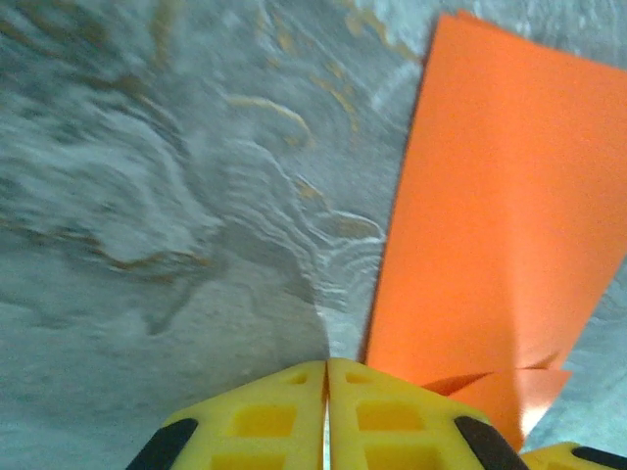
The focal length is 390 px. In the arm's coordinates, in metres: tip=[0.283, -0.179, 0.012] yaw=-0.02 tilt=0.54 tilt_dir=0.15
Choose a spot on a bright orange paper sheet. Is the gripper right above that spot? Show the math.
Bright orange paper sheet: at (506, 250)
Where the gripper would land: (323, 379)
Offset right in the image ≈ 0.057 m
Offset up in the image ≈ 0.023 m
Image right, in the arm's axes = (cos(yaw), sin(yaw)) = (cos(-0.02), sin(-0.02)) = (1.000, -0.020)
Image up, in the arm's axes = (-sin(yaw), cos(yaw)) = (0.020, 1.000)
Move = offset right × image right + offset up × image up = 0.057 × (1.000, -0.020) + 0.023 × (0.020, 1.000) = (0.057, 0.022) m
Target = tip + move = (0.283, -0.179) + (0.057, 0.022) = (0.340, -0.157) m
Length of the move = √(0.057² + 0.022²) = 0.061 m
Lined up (within 0.02 m)? 0.061 ≥ 0.02, so no
